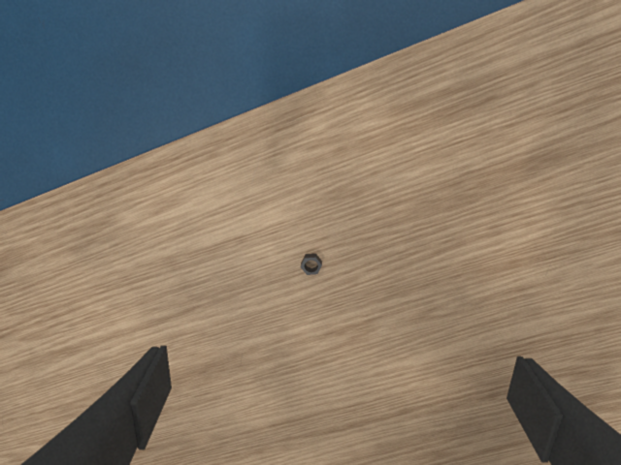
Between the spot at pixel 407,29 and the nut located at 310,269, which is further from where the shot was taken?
nut located at 310,269
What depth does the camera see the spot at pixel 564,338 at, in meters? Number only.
0.234
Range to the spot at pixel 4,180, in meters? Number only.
0.216
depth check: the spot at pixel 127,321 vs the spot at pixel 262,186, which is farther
spot at pixel 127,321
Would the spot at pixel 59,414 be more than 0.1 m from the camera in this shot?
yes
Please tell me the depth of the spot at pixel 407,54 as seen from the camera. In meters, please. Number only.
0.183
